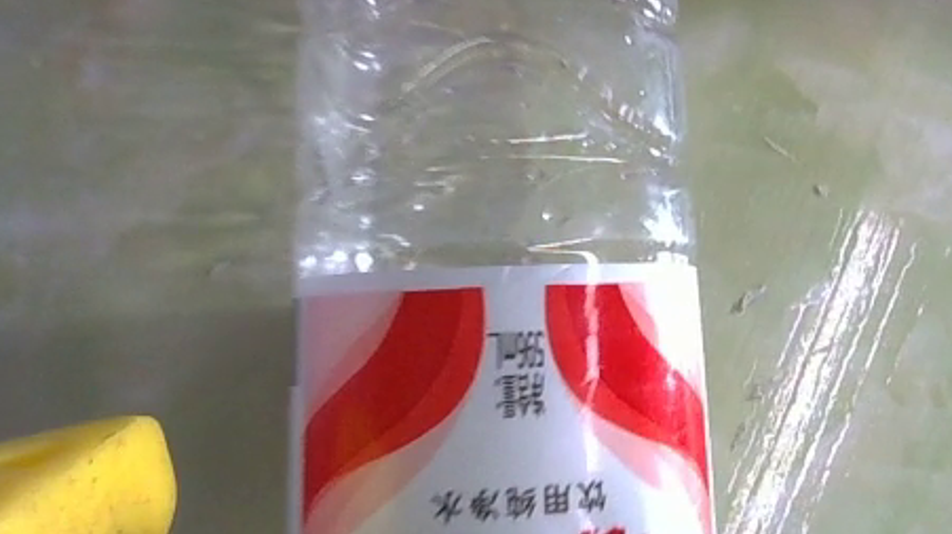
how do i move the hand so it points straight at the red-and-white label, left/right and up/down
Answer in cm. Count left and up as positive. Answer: (+1, -1)
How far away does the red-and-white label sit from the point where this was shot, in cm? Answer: 10
